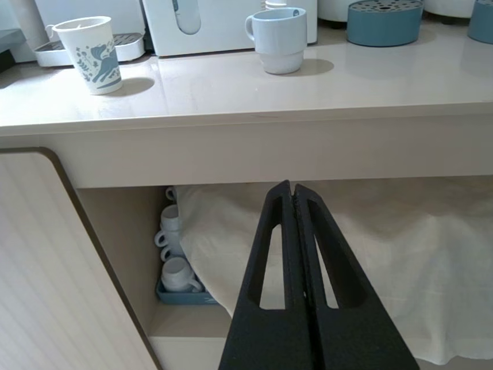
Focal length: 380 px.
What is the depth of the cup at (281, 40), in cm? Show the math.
Real size ≈ 7.5 cm
Endpoints: (252, 40), (307, 40)
Apparent size = 307 - 252 = 55 px
Distance = focal length · real size / apparent size = 380 · 7.5 / 55 = 51.8 cm
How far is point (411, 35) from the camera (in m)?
0.597
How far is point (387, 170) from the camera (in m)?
0.491
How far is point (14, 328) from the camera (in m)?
0.765
